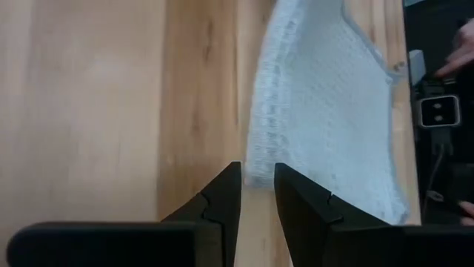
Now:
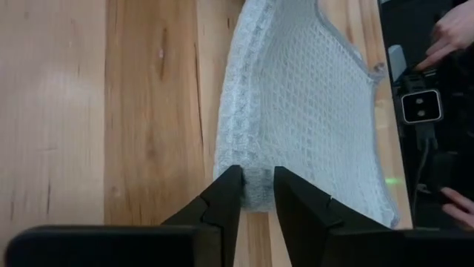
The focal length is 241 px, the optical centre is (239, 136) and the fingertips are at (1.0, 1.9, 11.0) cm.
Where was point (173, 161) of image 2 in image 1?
[213, 137]
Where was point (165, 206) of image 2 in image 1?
[205, 176]
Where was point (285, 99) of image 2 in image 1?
[310, 91]
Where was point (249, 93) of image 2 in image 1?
[281, 82]
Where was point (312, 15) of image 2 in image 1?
[337, 14]
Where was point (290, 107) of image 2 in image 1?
[314, 100]
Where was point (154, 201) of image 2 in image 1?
[196, 170]
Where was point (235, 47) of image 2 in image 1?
[268, 39]
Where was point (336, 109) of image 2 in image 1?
[356, 106]
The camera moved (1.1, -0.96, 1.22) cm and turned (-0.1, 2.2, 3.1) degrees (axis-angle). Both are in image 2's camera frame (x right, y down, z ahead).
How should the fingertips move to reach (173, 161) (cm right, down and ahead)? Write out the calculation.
Match in image 1: (213, 137)
Lens distortion: small
Corrected for the turn = (213, 137) rotated by (0.1, -2.2, -3.1) degrees = (204, 138)
Disparity in x = 204 - 173 = 31 px
Pixels from centre = 204 - 239 = -35 px
Depth = (focal length * move right - pixels from centre * move ahead) / disparity = (241 * 1.1 - (-35) * 1.22) / 31 = (265.1 - (-42.7)) / 31 = 307.8 / 31 = 9.9 cm
Right of the camera = (x - centre x) * depth / focal length = (173 - 239) * 9.9 / 241 = -2.7 cm
Down from the camera = (y - centre y) * depth / focal length = (161 - 136) * 9.9 / 241 = 1.0 cm
Offset = (right, down, depth) - fingertips = (-2.7, 1.0, 9.9) - (1.0, 1.9, 11.0) = (-3.7, -0.9, -1.1) cm
If I closed now, would that point be between the fingertips? maybe
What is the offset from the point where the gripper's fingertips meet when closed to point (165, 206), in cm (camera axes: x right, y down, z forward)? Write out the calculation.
Match in image 1: (205, 176)
Lens distortion: small
Corrected for the turn = (205, 176) rotated by (0.1, -2.2, -3.1) degrees = (198, 178)
Disparity in x = 198 - 165 = 33 px
Pixels from centre = 198 - 239 = -41 px
Depth = (focal length * move right - pixels from centre * move ahead) / disparity = (241 * 1.1 - (-41) * 1.22) / 33 = (265.1 - (-50.02)) / 33 = 315.12 / 33 = 9.5 cm
Right of the camera = (x - centre x) * depth / focal length = (165 - 239) * 9.5 / 241 = -2.9 cm
Down from the camera = (y - centre y) * depth / focal length = (206 - 136) * 9.5 / 241 = 2.8 cm
Offset = (right, down, depth) - fingertips = (-2.9, 2.8, 9.5) - (1.0, 1.9, 11.0) = (-3.9, 0.9, -1.5) cm
If I closed now, would that point be between the fingertips? maybe
